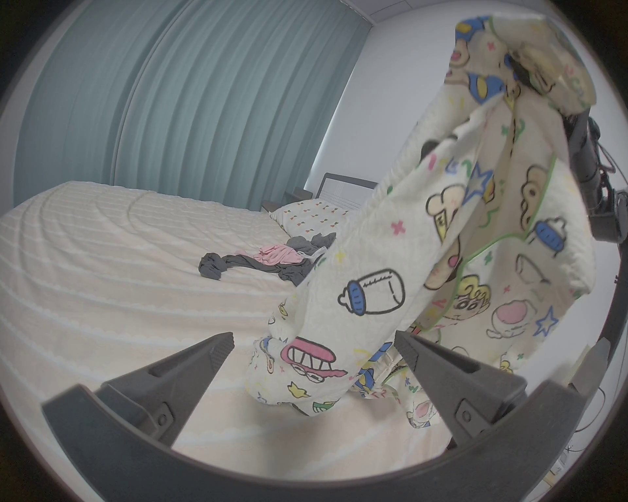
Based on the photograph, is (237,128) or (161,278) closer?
(161,278)

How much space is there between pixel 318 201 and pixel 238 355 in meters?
1.10

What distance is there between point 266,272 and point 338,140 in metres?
1.30

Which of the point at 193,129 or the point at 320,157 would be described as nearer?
the point at 193,129

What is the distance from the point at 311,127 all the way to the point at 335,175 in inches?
25.55

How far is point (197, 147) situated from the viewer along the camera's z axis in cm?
102.7

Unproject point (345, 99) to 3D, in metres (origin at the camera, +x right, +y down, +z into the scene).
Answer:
(0.307, -1.423, 1.249)

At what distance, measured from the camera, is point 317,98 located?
1.25m

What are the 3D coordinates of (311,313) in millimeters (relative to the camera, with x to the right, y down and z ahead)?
(0, 42, 111)

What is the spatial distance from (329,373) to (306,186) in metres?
1.68

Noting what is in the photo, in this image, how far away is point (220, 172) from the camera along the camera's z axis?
1.22 m

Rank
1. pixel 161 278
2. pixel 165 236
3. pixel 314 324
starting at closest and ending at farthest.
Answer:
1. pixel 314 324
2. pixel 161 278
3. pixel 165 236

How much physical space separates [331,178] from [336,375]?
1322mm

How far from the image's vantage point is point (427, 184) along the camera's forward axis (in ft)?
0.26

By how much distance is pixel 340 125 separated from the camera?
127.6 centimetres

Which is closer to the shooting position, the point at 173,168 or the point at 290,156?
the point at 173,168

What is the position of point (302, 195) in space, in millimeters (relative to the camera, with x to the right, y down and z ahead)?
(-95, -512, 1531)

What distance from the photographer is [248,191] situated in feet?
4.62

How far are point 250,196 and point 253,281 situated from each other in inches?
48.76

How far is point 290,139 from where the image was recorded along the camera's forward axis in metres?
1.38

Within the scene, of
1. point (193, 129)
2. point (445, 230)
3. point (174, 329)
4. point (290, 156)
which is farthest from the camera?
point (290, 156)

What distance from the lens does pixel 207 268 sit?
0.40 meters

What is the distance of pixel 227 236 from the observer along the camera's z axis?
26.04 inches
